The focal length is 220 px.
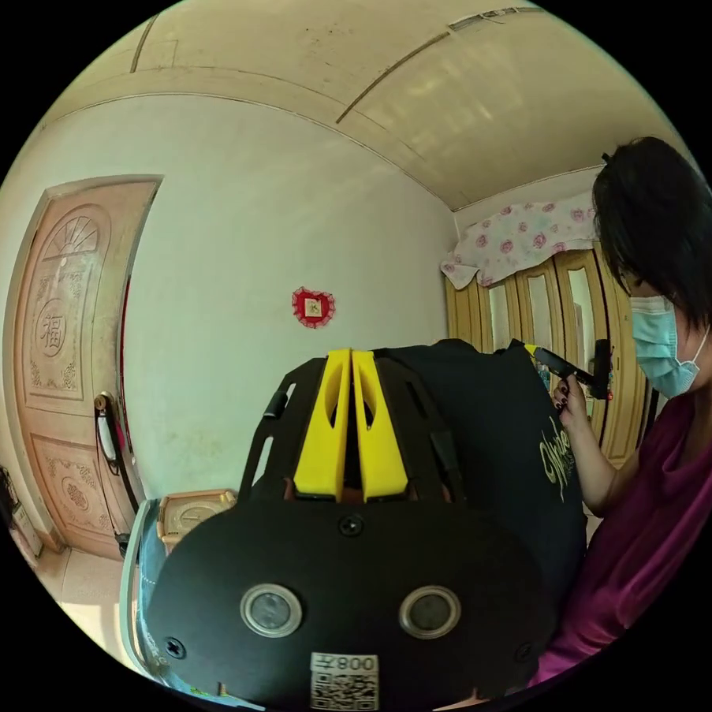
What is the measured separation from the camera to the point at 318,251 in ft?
4.49

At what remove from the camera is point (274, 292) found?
1.21m

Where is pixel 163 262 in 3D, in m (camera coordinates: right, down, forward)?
(-1.006, -0.498, 0.829)

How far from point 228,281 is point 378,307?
1.07 m

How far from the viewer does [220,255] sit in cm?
101.3

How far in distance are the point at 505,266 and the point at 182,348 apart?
8.141ft

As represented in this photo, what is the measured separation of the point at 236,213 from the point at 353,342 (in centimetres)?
113.5

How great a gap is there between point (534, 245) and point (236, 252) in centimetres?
226.0

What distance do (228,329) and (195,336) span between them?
180 millimetres

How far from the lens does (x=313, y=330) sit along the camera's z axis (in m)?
1.36

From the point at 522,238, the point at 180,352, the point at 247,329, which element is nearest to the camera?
the point at 180,352

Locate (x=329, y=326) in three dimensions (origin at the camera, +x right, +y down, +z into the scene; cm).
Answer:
(-17.4, -19.5, 142.8)

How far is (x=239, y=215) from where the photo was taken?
105.1 cm

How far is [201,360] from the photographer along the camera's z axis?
0.99 metres

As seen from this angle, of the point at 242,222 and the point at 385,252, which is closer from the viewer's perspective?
the point at 242,222

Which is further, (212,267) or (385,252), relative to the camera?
(385,252)

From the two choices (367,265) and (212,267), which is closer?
(212,267)

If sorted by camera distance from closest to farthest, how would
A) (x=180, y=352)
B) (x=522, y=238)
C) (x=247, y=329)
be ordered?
(x=180, y=352), (x=247, y=329), (x=522, y=238)

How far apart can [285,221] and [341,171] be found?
776 millimetres

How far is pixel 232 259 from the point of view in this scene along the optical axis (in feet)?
3.46

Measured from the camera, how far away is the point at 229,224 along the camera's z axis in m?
1.02

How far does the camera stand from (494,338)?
6.213 feet

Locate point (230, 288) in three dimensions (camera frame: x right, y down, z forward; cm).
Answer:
(-68.3, -36.8, 106.4)
